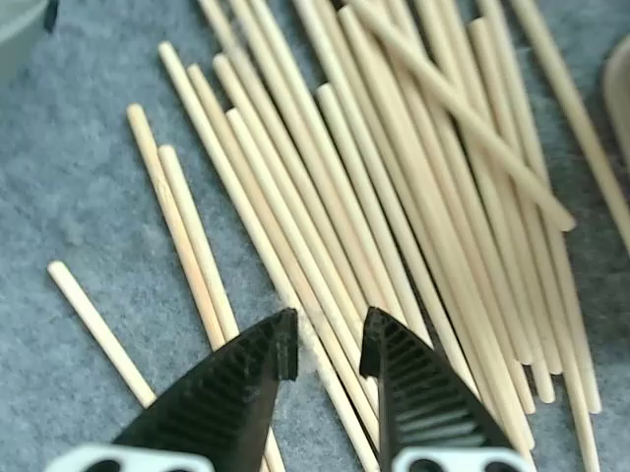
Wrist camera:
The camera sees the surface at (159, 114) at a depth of 15.6cm.
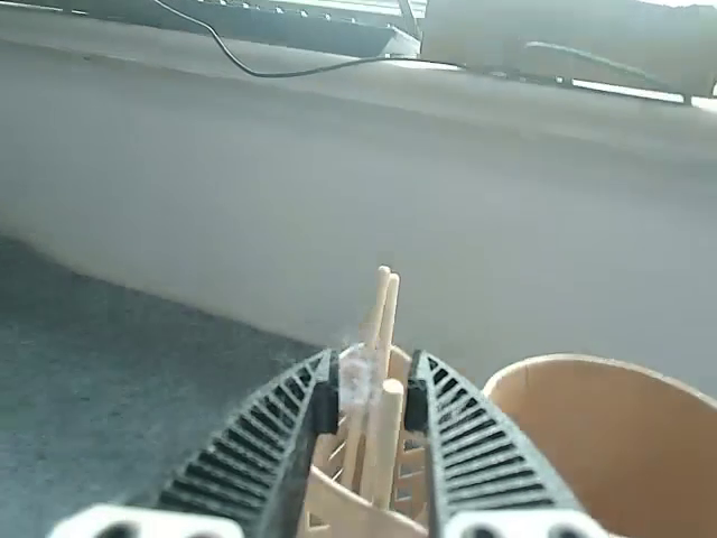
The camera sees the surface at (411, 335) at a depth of 45.6cm.
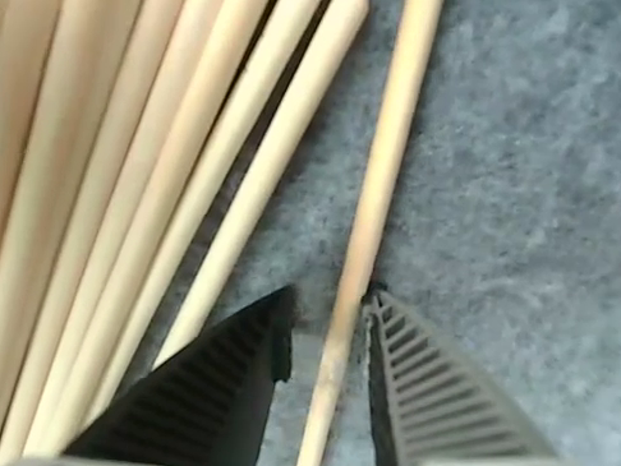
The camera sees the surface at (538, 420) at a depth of 14.1cm.
